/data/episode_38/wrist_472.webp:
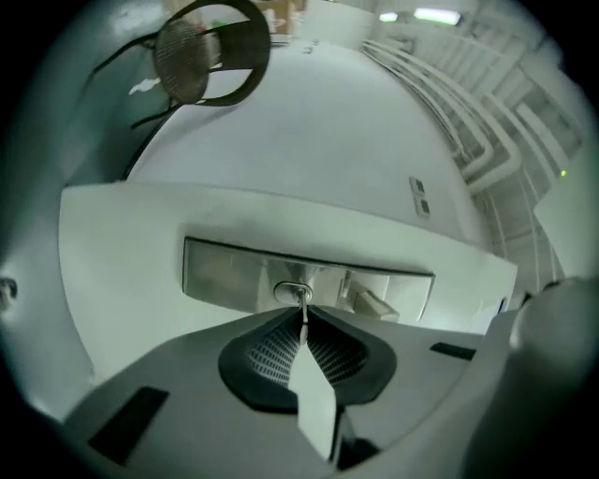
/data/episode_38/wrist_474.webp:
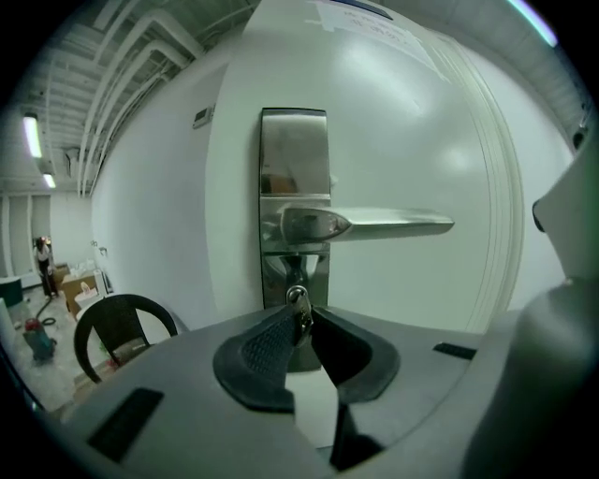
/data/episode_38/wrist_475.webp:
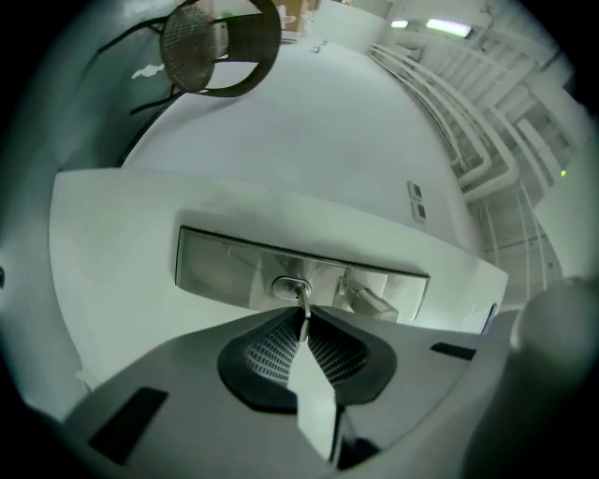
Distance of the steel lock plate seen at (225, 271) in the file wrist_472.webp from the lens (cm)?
13.0 centimeters

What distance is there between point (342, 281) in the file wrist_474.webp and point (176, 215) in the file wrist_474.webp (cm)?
21.6 centimeters

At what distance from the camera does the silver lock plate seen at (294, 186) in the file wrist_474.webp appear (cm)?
12.3 centimeters

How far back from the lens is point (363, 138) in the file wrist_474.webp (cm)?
13.2 centimeters

